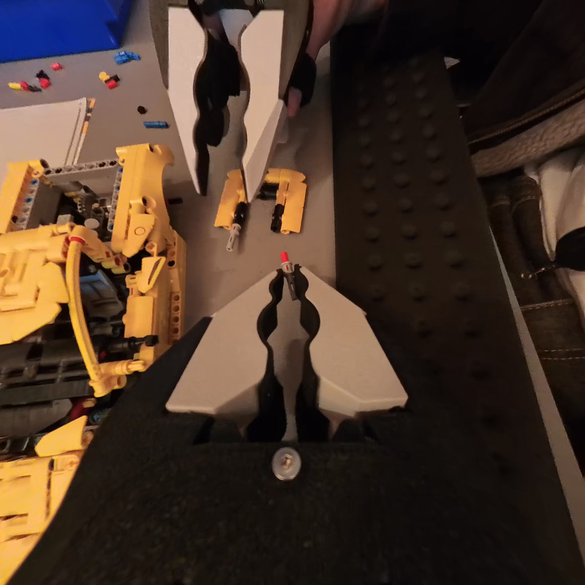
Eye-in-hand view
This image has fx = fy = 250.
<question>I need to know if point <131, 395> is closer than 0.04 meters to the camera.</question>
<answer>no</answer>
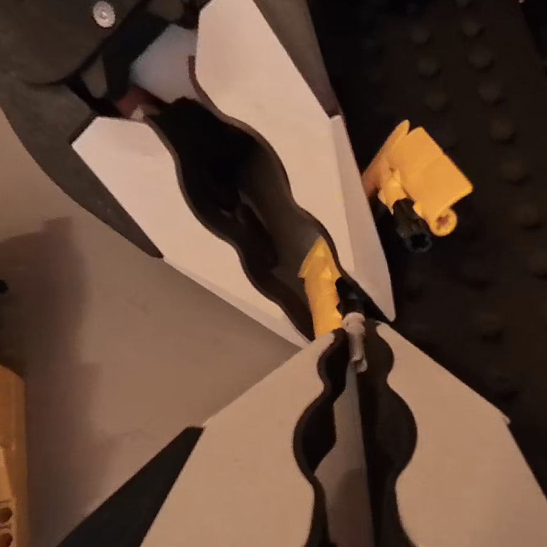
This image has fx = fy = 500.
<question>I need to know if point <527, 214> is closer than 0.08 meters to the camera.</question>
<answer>no</answer>
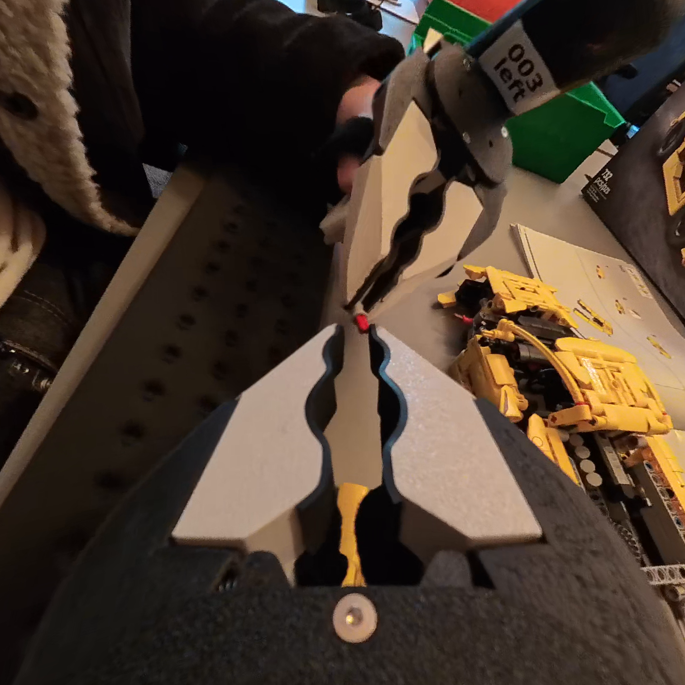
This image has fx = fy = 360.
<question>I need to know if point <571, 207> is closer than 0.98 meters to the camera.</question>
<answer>yes</answer>
